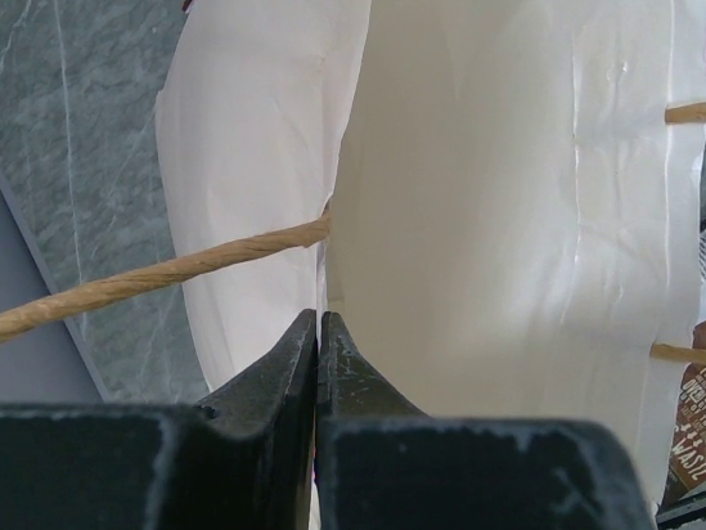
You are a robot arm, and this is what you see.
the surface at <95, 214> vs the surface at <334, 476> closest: The surface at <334, 476>.
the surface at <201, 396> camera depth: 17.6 inches.
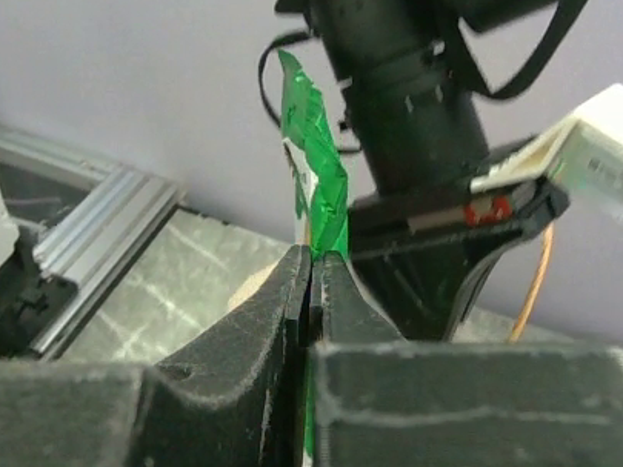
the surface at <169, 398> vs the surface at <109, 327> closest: The surface at <169, 398>.
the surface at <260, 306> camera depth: 4.1 inches.
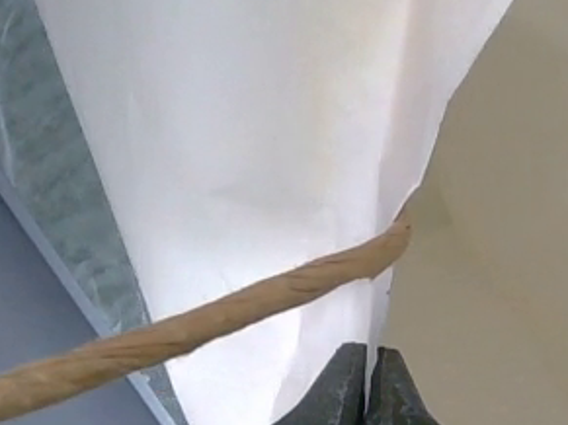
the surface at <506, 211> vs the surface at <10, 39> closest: The surface at <506, 211>.
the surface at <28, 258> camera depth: 18.2 inches.
